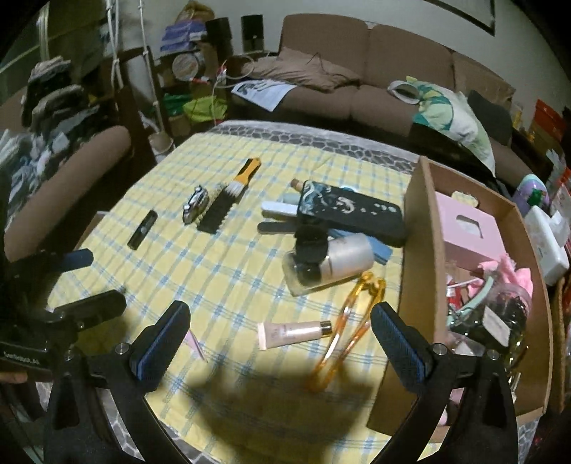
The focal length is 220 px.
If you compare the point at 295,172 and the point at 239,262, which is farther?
the point at 295,172

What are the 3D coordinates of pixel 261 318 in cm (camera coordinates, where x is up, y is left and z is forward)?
(-8.6, 2.0, 22.1)

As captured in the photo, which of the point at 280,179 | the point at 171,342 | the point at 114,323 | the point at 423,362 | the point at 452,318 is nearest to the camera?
the point at 423,362

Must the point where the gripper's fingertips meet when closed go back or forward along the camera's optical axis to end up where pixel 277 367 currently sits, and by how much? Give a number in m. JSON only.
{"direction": "forward", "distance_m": 0.058}

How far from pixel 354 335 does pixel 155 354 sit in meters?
0.191

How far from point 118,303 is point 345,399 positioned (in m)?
0.211

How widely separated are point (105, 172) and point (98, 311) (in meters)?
0.818

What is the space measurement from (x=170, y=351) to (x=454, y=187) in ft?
1.376

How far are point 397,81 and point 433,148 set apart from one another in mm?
435

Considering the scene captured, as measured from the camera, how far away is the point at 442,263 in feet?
0.514

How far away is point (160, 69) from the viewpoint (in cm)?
116.1

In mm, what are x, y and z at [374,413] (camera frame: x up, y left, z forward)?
(-168, -90, 144)

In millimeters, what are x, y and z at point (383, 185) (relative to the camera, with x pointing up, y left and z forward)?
(96, -192, 368)

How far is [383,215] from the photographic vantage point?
0.953ft

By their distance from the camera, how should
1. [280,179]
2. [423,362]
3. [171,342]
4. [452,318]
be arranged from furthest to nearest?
[280,179]
[452,318]
[171,342]
[423,362]

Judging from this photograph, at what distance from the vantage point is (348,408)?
15.7 cm

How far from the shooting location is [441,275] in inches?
5.88

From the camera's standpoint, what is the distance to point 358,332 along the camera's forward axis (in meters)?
0.202

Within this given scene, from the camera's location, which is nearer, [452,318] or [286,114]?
[452,318]

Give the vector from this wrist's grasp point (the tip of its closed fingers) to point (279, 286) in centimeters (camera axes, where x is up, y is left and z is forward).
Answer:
(-1.9, 0.1, 11.6)

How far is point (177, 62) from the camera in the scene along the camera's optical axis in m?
1.086

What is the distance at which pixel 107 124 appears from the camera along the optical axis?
634 millimetres

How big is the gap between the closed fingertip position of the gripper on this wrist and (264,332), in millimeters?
102

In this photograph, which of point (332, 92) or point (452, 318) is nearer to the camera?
point (452, 318)

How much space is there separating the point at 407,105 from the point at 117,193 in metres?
1.337

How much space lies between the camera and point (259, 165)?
39.8 centimetres

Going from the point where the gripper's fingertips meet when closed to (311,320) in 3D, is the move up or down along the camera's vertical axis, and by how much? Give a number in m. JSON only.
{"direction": "down", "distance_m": 0.051}
